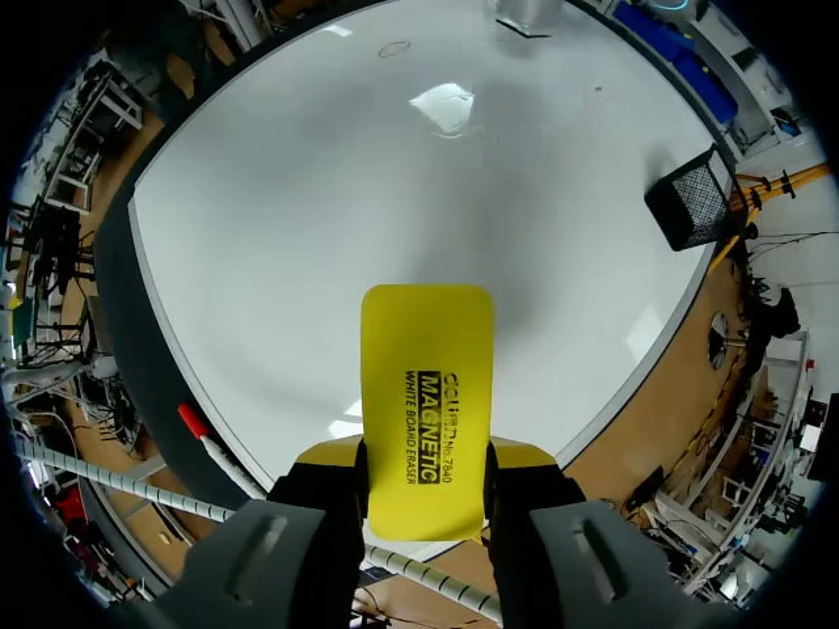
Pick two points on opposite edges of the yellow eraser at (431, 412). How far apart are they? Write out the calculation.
True span ≈ 4.3 cm
Endpoints: (363, 412), (489, 412)
Span in the image = 489 - 363 = 126 px
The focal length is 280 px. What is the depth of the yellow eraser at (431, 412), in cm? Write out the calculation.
Depth = focal length × true span / span in the image = 280 × 4.3 / 126 = 9.6 cm
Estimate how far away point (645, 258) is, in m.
0.20
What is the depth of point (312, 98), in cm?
19.2
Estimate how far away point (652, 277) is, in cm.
20.1
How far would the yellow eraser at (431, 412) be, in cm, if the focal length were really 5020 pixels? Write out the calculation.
Depth = focal length × true span / span in the image = 5020 × 4.3 / 126 = 171.3 cm
